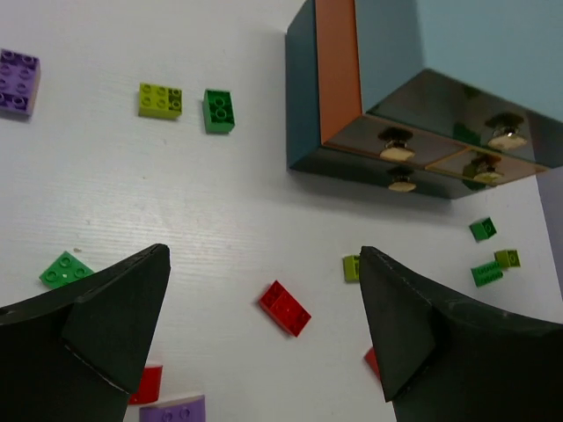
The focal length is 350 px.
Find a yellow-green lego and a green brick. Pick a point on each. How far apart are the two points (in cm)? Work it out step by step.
Yellow-green lego: at (350, 261), depth ≈ 46.0 cm
Green brick: at (159, 101), depth ≈ 39.3 cm
Difference across the image ≈ 30.2 cm
Depth difference = 46.0 - 39.3 = 6.7 cm
Total distance = sqrt(difference across the image^2 + depth difference^2) = sqrt(30.2^2 + 6.7^2) = 30.9 cm
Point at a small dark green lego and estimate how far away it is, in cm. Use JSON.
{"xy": [487, 272], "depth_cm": 58.5}
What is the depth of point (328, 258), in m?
0.464
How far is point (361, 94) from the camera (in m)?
0.334
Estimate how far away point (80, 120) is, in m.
0.371
